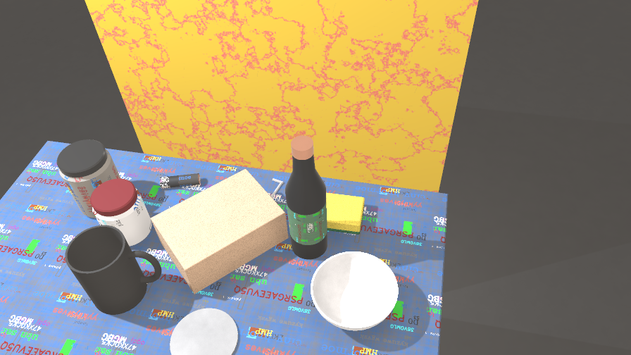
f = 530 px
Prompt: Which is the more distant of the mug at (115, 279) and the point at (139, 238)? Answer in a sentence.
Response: It would be the point at (139, 238).

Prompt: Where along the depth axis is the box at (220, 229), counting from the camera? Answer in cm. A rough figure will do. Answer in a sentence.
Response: I'd say 81cm.

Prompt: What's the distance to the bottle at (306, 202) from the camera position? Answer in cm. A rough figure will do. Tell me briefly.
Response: Around 75cm.

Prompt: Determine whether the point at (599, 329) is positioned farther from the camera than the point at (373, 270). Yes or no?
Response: yes

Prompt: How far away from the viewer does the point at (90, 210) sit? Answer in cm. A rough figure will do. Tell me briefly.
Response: About 90cm.

